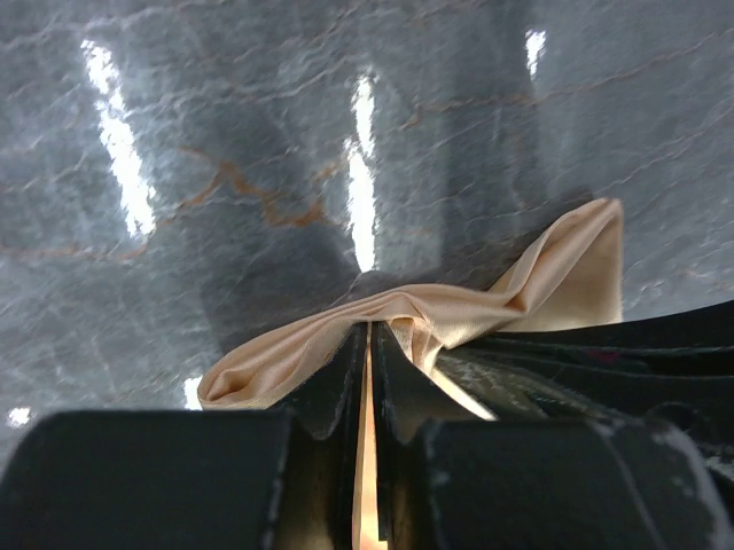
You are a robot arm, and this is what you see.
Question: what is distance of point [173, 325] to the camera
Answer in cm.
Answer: From the viewpoint of this photo, point [173, 325] is 13.6 cm away.

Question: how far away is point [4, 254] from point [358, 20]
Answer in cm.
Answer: Point [4, 254] lies at a distance from point [358, 20] of about 10.6 cm.

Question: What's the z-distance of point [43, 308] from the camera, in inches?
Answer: From the viewpoint of this photo, point [43, 308] is 4.8 in away.

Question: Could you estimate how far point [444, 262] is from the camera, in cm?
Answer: Measured from the camera, point [444, 262] is 15.1 cm away.

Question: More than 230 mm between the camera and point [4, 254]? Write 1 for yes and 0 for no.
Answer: 0

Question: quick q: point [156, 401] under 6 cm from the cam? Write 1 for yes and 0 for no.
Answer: 0

